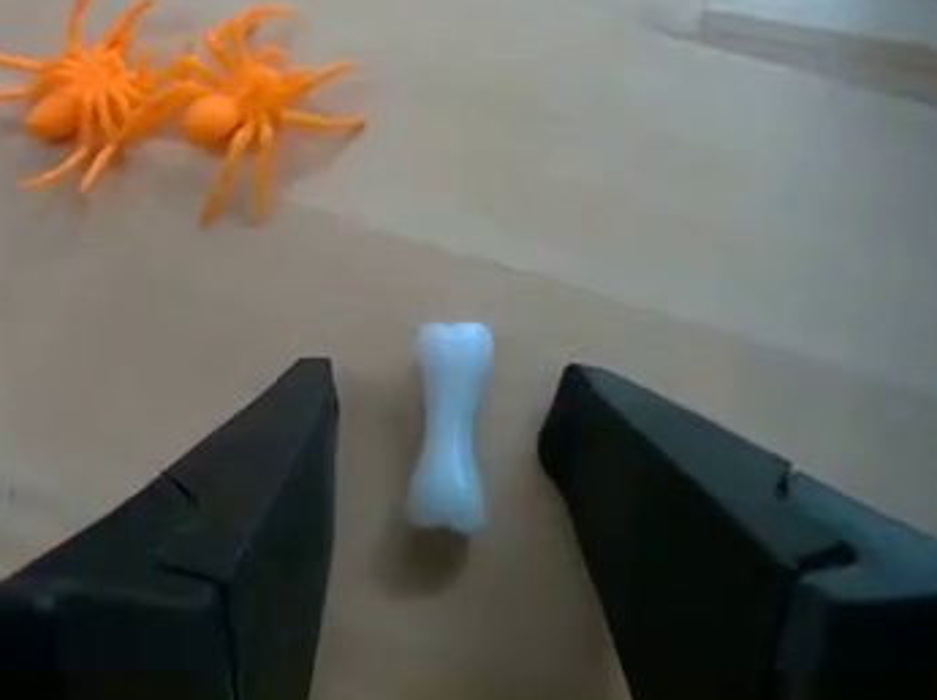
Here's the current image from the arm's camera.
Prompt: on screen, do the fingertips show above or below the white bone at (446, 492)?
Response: above

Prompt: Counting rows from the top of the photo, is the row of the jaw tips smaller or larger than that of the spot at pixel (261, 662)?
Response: smaller

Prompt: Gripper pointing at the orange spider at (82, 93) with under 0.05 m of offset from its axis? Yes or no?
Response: no

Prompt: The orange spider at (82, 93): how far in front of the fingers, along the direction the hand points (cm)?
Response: 2.0 cm

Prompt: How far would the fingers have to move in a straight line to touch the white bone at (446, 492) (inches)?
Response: 0.6 in

